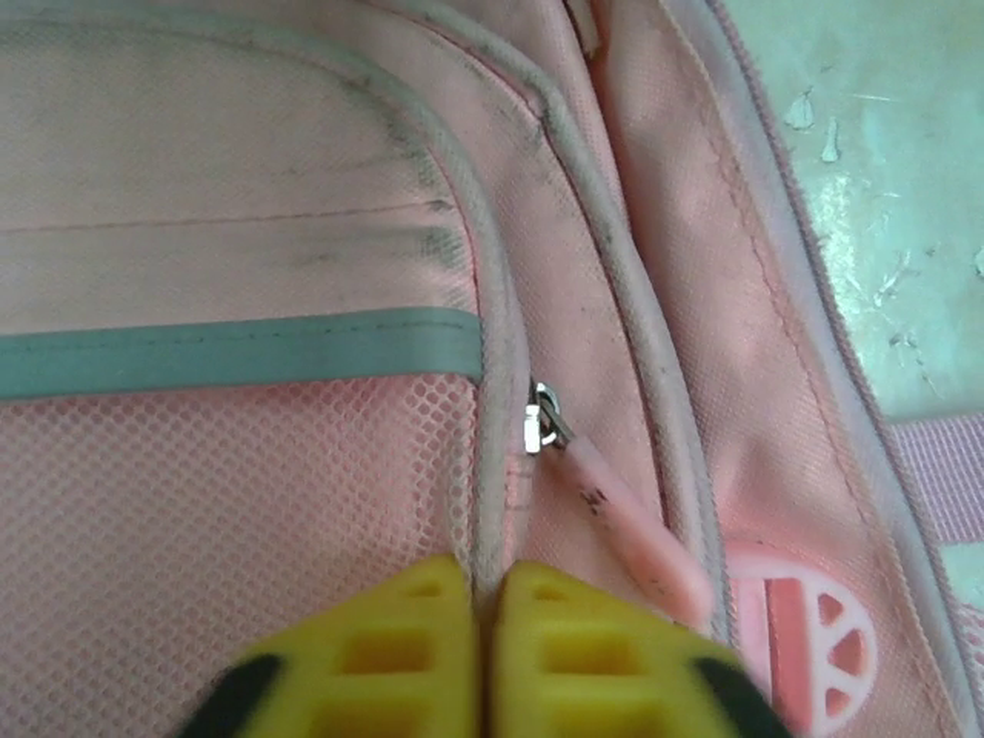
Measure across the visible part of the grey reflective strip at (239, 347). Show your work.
True size ≈ 1.0 cm
Edges: (239, 322), (241, 385)
Size in pixels = sqrt((241 - 239)^2 + (385 - 322)^2) = 63 px
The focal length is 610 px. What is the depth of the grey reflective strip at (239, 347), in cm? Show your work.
Distance = focal length * true size / size in pixels = 610 * 1.0 / 63 = 9.7 cm
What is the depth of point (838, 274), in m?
0.141
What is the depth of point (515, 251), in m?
0.101
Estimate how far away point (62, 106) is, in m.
0.108
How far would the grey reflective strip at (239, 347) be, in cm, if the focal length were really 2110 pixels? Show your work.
Distance = focal length * true size / size in pixels = 2110 * 1.0 / 63 = 33.5 cm
